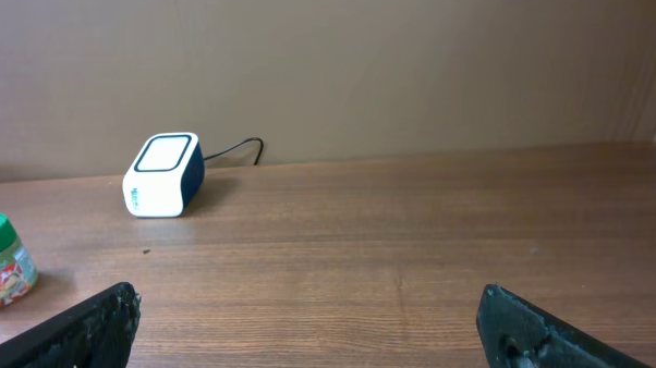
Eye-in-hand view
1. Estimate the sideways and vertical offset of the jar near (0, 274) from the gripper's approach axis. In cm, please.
It's 31.5 cm to the left and 17.3 cm down in the gripper's frame.
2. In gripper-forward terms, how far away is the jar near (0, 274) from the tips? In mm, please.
About 206 mm.
